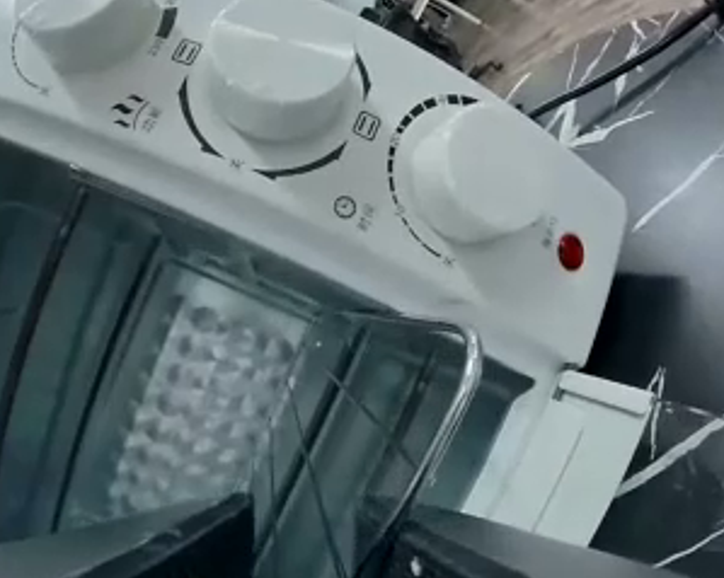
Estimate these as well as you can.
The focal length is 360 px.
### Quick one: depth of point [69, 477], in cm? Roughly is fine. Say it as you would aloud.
twenty-three centimetres

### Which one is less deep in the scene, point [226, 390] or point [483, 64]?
point [226, 390]

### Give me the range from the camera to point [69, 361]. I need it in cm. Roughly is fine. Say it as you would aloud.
twenty-two centimetres

